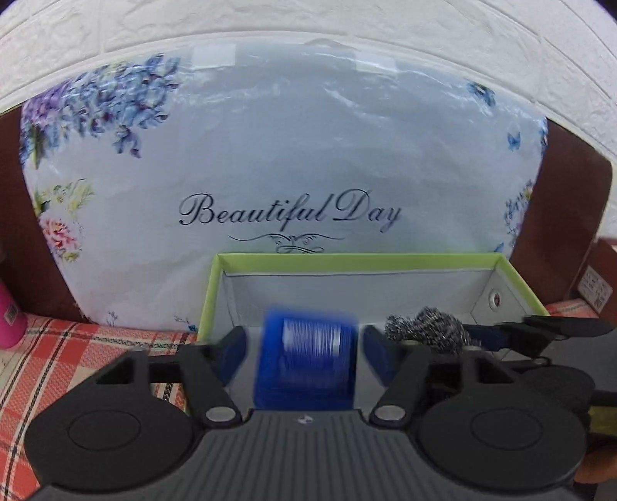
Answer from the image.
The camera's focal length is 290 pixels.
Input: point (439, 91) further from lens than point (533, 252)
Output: no
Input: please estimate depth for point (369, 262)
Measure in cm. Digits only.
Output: 23.4
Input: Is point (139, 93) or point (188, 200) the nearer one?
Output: point (139, 93)
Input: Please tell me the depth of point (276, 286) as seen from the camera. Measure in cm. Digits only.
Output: 23.9
